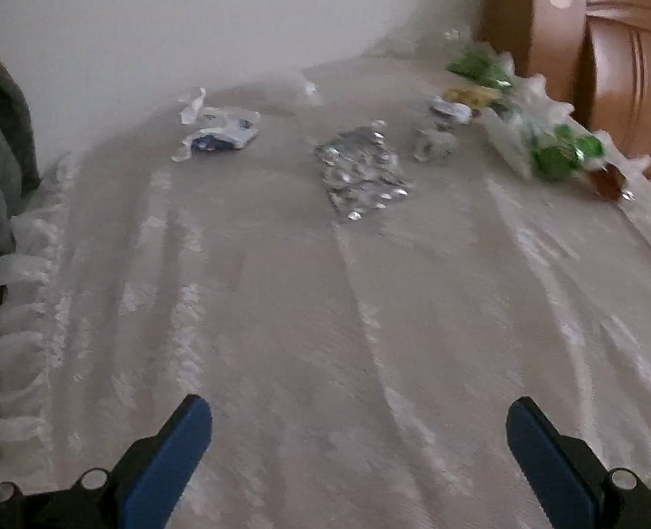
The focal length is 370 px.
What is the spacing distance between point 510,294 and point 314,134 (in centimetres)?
25.4

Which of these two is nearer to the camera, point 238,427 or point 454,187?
point 238,427

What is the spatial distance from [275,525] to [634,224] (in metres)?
0.40

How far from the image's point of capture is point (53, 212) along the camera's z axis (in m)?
0.36

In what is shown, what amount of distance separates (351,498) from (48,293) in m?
0.33

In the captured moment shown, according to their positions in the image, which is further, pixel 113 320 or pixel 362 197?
pixel 362 197

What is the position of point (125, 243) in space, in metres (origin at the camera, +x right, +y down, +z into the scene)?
(-0.190, -0.024, 0.318)

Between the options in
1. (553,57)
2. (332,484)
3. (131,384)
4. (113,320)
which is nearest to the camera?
(332,484)

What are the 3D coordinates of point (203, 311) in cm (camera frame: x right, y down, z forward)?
(-9.1, 3.3, 26.7)

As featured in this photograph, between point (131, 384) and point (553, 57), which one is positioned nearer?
point (131, 384)

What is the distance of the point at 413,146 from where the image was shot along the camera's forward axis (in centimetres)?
35.7

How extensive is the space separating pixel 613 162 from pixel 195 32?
20.54 inches

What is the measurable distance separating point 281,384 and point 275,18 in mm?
438

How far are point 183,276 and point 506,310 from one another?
0.25m

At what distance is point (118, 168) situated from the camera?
39.2 centimetres

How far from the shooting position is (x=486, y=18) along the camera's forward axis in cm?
46.3

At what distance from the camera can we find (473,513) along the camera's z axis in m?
0.17

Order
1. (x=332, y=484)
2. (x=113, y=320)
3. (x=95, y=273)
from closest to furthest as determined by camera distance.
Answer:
(x=332, y=484) < (x=113, y=320) < (x=95, y=273)

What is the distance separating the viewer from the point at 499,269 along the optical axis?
0.862 ft

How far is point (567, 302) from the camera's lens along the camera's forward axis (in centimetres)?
23.8

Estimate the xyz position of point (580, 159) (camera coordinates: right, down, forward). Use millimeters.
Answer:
(225, -102, 270)

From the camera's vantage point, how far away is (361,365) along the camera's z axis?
23.2cm

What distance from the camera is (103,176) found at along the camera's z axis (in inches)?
15.27
